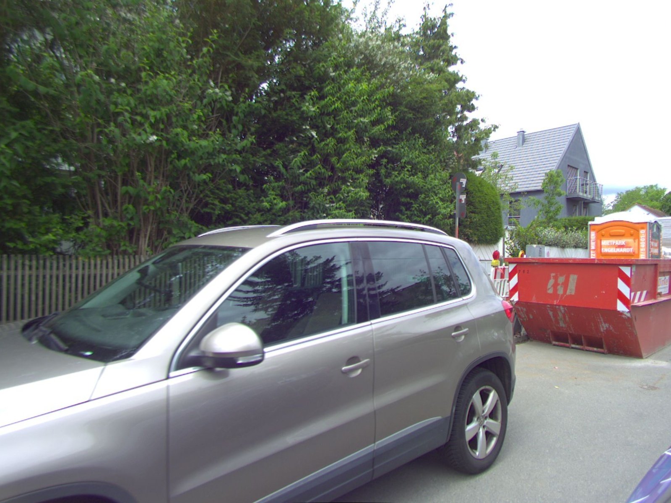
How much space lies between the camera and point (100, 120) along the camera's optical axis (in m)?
4.50

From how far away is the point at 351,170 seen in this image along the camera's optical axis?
6904 millimetres

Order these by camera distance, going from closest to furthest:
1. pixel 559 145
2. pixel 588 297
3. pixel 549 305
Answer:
1. pixel 588 297
2. pixel 549 305
3. pixel 559 145

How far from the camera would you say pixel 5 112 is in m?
4.63

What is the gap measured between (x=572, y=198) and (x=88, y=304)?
3457cm

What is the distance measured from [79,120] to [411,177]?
17.0 ft

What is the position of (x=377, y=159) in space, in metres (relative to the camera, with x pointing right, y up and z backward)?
(0.80, 1.69, -7.87)

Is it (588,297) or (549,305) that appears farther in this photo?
(549,305)

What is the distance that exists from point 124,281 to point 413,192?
20.7ft

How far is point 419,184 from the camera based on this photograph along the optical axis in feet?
26.1

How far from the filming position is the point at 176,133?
16.2 ft

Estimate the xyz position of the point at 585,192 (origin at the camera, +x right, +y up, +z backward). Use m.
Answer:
(18.49, 4.21, -30.33)

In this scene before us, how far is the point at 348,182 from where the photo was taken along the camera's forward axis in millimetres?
6927

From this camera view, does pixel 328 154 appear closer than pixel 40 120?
No

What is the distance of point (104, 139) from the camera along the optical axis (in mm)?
4594

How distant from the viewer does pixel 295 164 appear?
606cm

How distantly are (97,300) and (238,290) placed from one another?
38.0 inches

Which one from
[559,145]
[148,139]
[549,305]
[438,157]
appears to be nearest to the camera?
[148,139]

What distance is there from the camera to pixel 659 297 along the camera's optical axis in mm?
5652

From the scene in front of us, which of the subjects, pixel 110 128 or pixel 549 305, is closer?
pixel 110 128

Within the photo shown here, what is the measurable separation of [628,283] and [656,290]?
3.33 feet

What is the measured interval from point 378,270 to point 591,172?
37.6m

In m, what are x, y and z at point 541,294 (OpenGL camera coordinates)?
(3.20, -0.65, -6.43)
